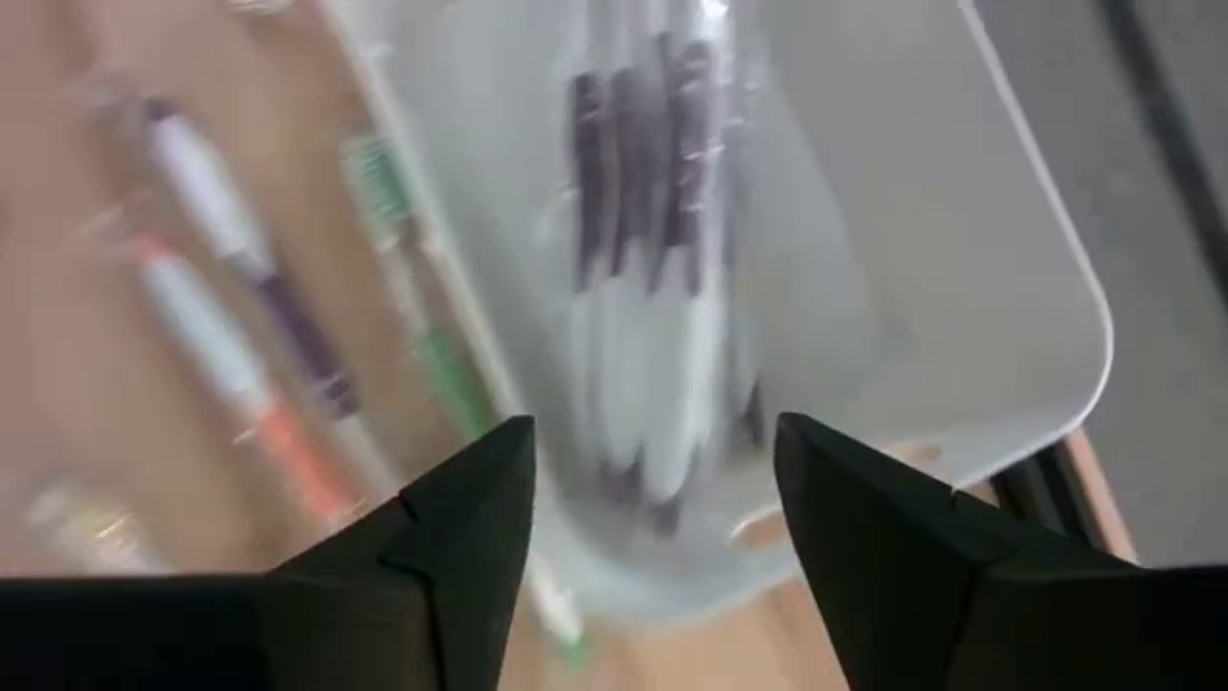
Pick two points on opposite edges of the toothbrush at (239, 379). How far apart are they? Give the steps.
Physical span: about 1.7 cm
Endpoints: (217, 396), (262, 363)
Span in pixels = sqrt((262 - 217)^2 + (396 - 363)^2) = 56 px
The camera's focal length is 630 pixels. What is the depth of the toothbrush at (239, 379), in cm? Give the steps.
Depth = focal length * physical span / span in pixels = 630 * 1.7 / 56 = 19.1 cm
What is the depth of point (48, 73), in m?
0.20
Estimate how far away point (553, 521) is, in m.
0.20
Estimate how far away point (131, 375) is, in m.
0.20
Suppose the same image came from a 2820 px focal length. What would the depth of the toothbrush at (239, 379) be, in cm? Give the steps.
Depth = focal length * physical span / span in pixels = 2820 * 1.7 / 56 = 85.6 cm
